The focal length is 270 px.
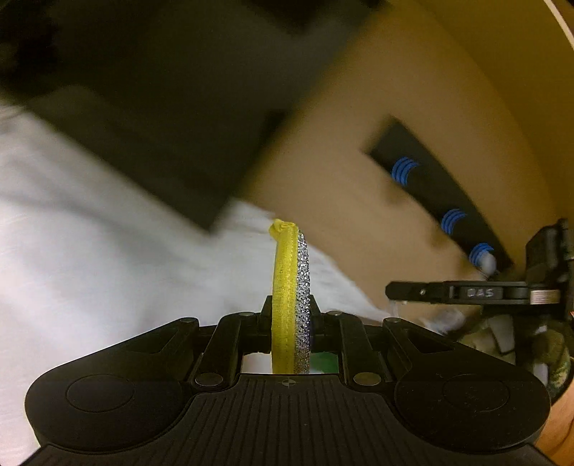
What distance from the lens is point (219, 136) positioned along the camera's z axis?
12.65 inches

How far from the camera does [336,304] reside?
1.754 feet

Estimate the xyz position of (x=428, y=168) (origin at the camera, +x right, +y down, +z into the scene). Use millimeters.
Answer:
(235, -114, 392)

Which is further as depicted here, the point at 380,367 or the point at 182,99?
the point at 182,99

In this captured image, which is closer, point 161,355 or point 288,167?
point 161,355

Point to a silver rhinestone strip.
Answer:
[303,293]

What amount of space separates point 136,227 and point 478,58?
618mm

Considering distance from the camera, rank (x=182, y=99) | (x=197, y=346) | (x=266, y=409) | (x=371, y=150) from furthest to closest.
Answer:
(x=371, y=150) > (x=182, y=99) > (x=197, y=346) > (x=266, y=409)

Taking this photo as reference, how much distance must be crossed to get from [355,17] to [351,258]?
1.412ft

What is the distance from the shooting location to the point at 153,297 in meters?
0.326

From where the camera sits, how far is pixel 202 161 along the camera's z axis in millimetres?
328

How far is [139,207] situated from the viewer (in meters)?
0.357

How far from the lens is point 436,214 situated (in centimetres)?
43.6

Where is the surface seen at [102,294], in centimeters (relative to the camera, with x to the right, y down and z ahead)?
(-23.7, 7.4, 27.1)

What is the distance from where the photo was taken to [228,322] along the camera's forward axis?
0.092 meters

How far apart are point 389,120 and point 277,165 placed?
199 millimetres

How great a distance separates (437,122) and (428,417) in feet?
1.427

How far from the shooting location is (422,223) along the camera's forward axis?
455 millimetres
